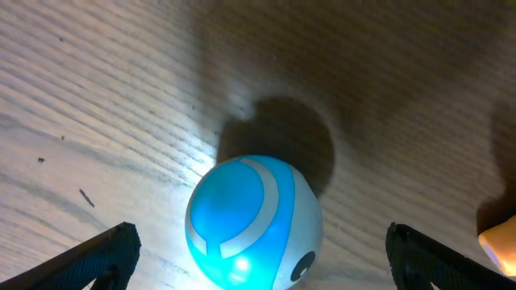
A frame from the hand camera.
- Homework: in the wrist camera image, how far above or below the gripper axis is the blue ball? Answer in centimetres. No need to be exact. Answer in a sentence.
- Shift 1 centimetre up to line up.
